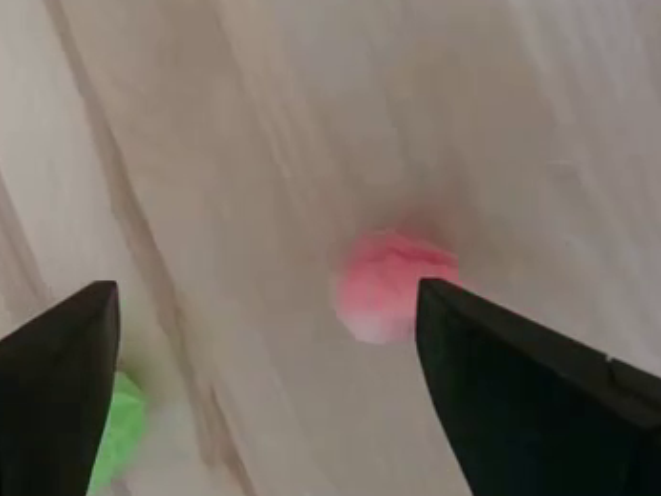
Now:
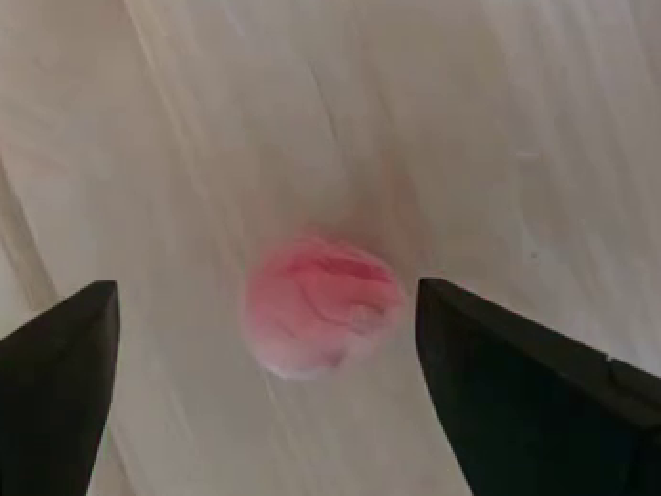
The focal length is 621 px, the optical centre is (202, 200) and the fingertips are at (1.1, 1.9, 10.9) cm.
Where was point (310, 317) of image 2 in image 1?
[390, 296]
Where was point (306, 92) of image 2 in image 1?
[379, 115]
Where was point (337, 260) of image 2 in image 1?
[411, 249]
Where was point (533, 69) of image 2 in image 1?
[564, 91]
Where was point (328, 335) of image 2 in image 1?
[405, 310]
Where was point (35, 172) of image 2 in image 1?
[154, 182]
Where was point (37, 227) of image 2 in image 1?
[155, 227]
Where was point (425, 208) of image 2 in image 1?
[479, 207]
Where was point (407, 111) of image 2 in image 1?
[463, 128]
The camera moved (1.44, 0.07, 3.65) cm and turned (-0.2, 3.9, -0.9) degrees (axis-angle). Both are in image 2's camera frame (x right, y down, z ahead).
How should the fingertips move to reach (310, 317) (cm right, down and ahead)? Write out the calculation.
Match in image 1: (390, 296)
Lens distortion: small
Corrected for the turn = (390, 296) rotated by (0.2, -3.9, 0.9) degrees = (343, 295)
Shift in x = 343 - 310 = 33 px
Pixels from centre = 343 - 202 = 141 px
Depth = (focal length * move right - pixels from centre * move ahead) / shift = (621 * 1.44 - 141 * 3.65) / 33 = (894.24 - 514.65) / 33 = 379.59 / 33 = 11.5 cm
Right of the camera = (x - centre x) * depth / focal length = (310 - 202) * 11.5 / 621 = 2.0 cm
Down from the camera = (y - centre y) * depth / focal length = (317 - 200) * 11.5 / 621 = 2.2 cm
Offset = (right, down, depth) - fingertips = (2.0, 2.2, 11.5) - (1.1, 1.9, 10.9) = (0.9, 0.3, 0.6) cm
Between the fingers? yes
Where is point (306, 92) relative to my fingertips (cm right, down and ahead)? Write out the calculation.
Match in image 1: (379, 115)
Lens distortion: small
Corrected for the turn = (379, 115) rotated by (0.2, -3.9, 0.9) degrees = (335, 117)
Shift in x = 335 - 306 = 29 px
Pixels from centre = 335 - 202 = 133 px
Depth = (focal length * move right - pixels from centre * move ahead) / shift = (621 * 1.44 - 133 * 3.65) / 29 = (894.24 - 485.45) / 29 = 408.79 / 29 = 14.1 cm
Right of the camera = (x - centre x) * depth / focal length = (306 - 202) * 14.1 / 621 = 2.4 cm
Down from the camera = (y - centre y) * depth / focal length = (92 - 200) * 14.1 / 621 = -2.5 cm
Offset = (right, down, depth) - fingertips = (2.4, -2.5, 14.1) - (1.1, 1.9, 10.9) = (1.3, -4.4, 3.2) cm
Between the fingers? no
